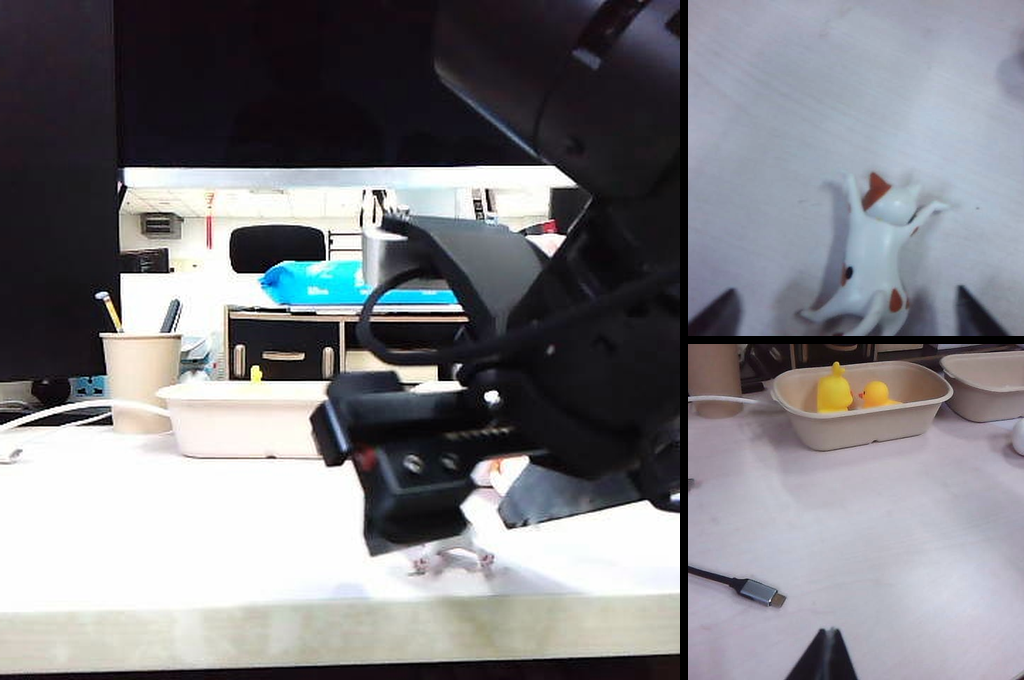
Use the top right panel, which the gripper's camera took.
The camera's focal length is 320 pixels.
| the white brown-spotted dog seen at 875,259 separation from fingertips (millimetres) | 15 |
